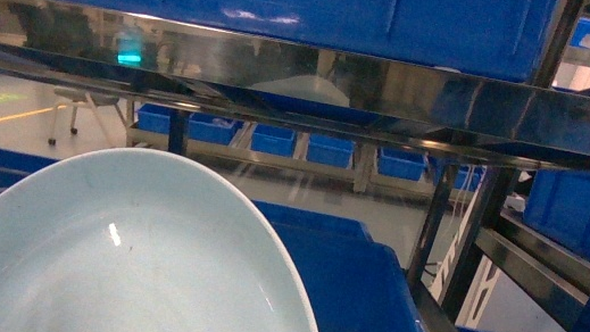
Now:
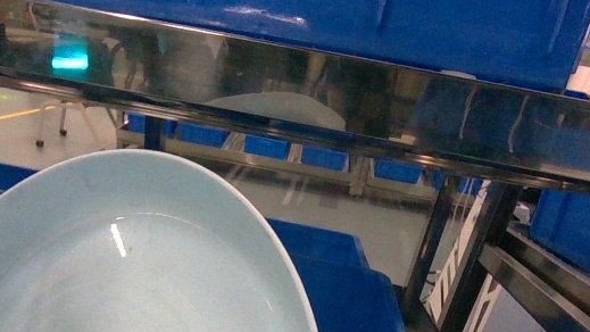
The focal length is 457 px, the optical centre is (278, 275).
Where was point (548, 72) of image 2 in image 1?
[513, 68]
